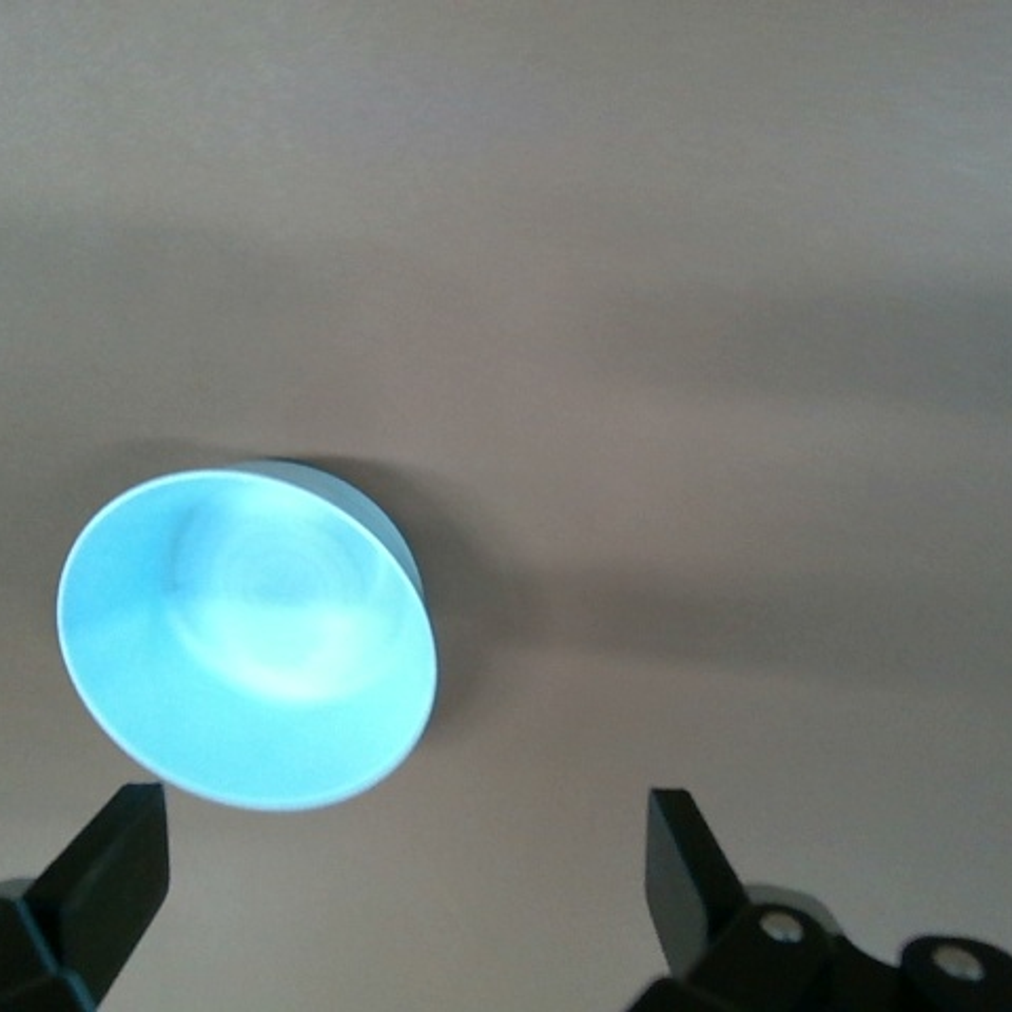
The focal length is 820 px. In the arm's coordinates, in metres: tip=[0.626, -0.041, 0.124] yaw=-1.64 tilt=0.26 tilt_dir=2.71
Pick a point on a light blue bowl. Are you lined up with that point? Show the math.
Light blue bowl: pixel (241, 612)
Going straight down, the gripper lands at: (466, 561)
Error right in the image: about -0.081 m
Error up in the image: about -0.022 m
Image right, in the arm's axes = (cos(yaw), sin(yaw)) = (cos(-1.64), sin(-1.64)) = (-0.069, -0.998)
Image up, in the arm's axes = (-sin(yaw), cos(yaw)) = (0.998, -0.069)
Move = error right * image right + error up * image up = -0.081 * (-0.069, -0.998) + (-0.022) * (0.998, -0.069) = (-0.016, 0.082) m
New position = tip + move = (0.626, -0.041) + (-0.016, 0.082) = (0.610, 0.041) m
Distance to move = sqrt((-0.016)^2 + 0.082^2) = 0.084 m
Lined up (within 0.02 m)? 0.084 >= 0.02, so no
